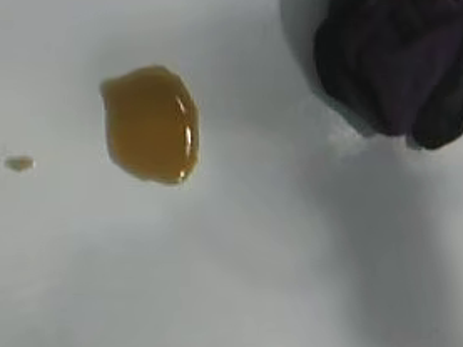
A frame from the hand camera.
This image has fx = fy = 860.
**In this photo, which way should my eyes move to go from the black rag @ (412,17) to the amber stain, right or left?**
Left

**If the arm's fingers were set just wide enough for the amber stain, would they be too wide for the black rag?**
No

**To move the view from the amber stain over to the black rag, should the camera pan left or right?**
Right

